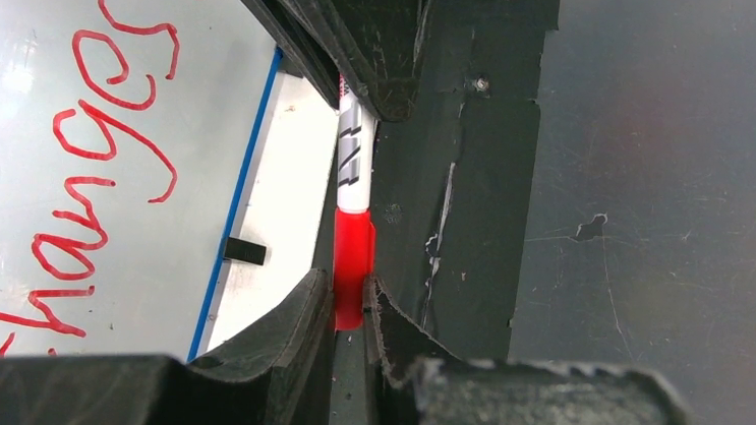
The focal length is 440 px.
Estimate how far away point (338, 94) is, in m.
0.13
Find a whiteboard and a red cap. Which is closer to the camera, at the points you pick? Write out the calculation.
Whiteboard: at (98, 77), depth: about 19.4 cm
Red cap: at (352, 230), depth: about 13.5 cm
Compare the depths: 13.5 < 19.4
Answer: red cap
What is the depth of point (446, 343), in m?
0.33
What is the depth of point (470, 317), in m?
0.33
